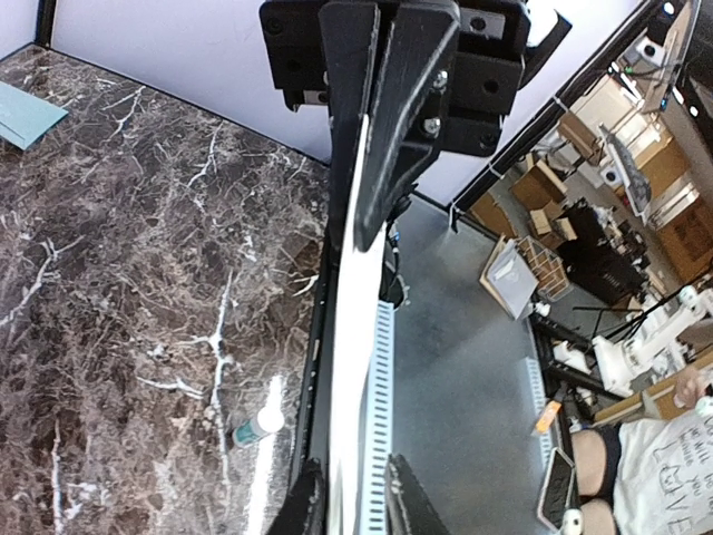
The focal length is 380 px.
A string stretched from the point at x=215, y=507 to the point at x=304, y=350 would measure twenty-two centimetres.
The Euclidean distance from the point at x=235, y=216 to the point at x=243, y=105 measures twenty-nine centimetres.
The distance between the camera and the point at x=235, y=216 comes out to fifty-three centimetres.
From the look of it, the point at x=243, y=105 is sixty-seven centimetres from the camera.
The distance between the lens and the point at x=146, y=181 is forty-eight centimetres.
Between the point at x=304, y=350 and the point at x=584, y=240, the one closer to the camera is the point at x=304, y=350.
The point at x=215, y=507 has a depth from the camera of thirty centimetres.
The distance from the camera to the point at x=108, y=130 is forty-nine centimetres.
